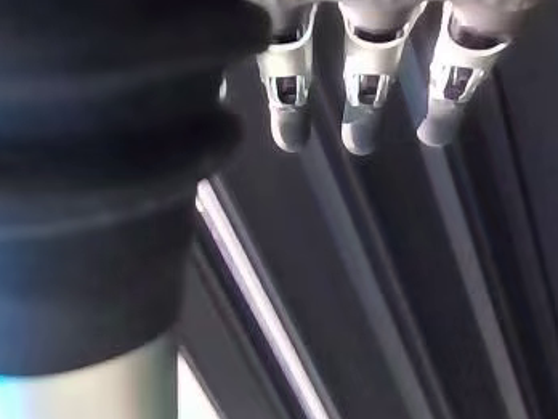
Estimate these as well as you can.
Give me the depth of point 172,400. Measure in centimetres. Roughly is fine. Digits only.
9

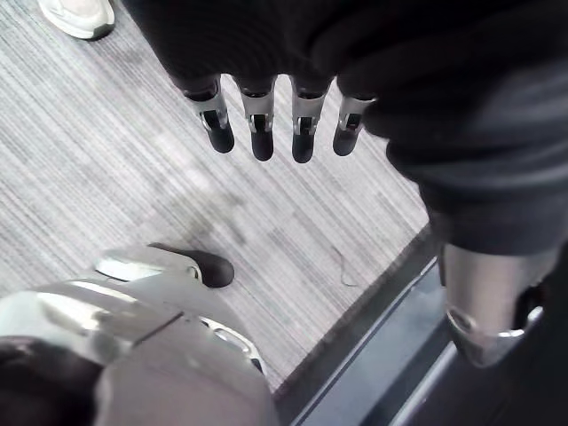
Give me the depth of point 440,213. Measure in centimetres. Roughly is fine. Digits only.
7

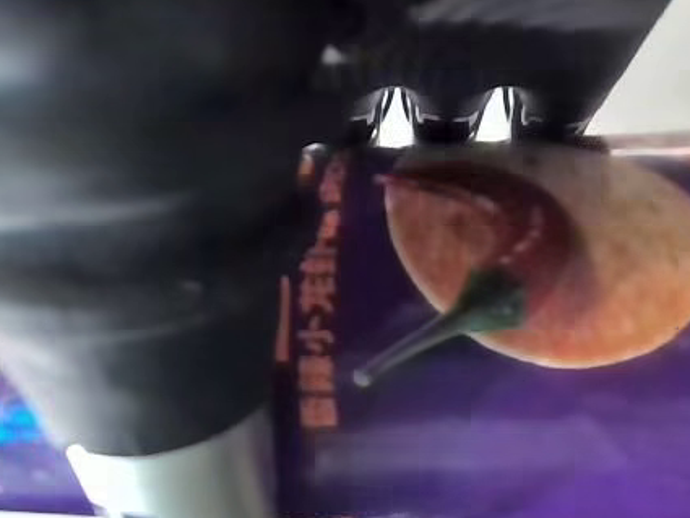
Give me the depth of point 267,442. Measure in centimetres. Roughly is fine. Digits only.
7

